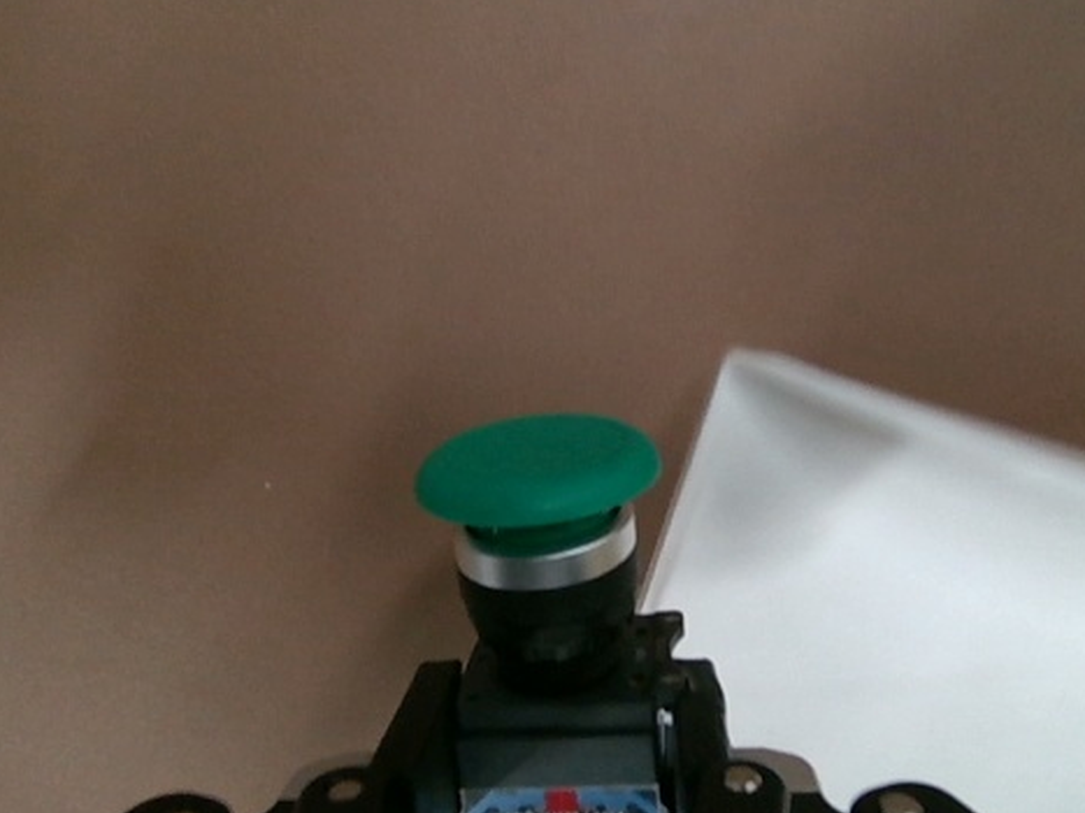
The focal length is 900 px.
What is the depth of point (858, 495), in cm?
30.7
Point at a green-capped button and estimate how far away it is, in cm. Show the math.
Position in the image: (542, 475)
Edge pixels: (417, 478), (654, 478)
Size in the image = 654 - 417 = 237 px
Real size ~ 3.7 cm
Depth = focal length * real size / size in the image = 900 * 3.7 / 237 = 14.1 cm
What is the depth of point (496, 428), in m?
0.16
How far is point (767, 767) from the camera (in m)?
0.12
